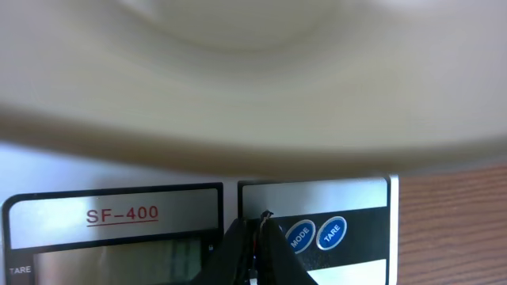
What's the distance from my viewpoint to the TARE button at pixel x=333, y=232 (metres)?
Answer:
0.106 m
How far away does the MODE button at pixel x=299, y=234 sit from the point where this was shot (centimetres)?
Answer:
10.3 cm
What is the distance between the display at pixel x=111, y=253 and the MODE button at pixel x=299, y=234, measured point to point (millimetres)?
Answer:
68 mm
